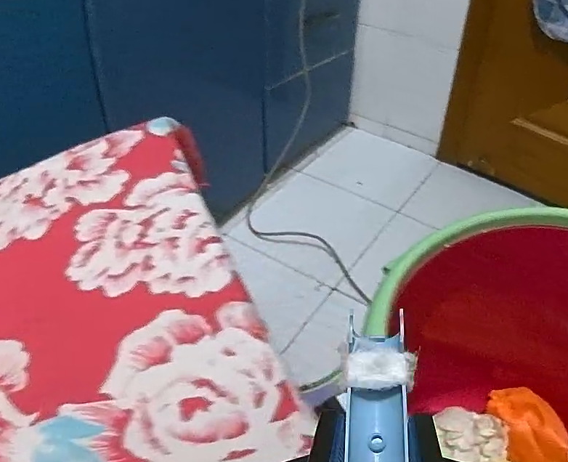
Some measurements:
Which has the lower depth value, point [86, 11] or point [257, 359]?
A. point [86, 11] B. point [257, 359]
B
What is the depth value of point [346, 147]?
A. 1.30 meters B. 1.90 meters C. 2.80 meters
A
Point [368, 286] — depth?
A. 0.92 meters B. 1.42 meters
A
What distance is point [354, 281] from the camera at?
A. 0.93 meters B. 1.96 meters C. 4.13 meters
A
Please give distance of point [368, 286] from point [86, 11].
A. 0.74 meters B. 6.17 meters C. 1.50 meters D. 3.04 meters
A
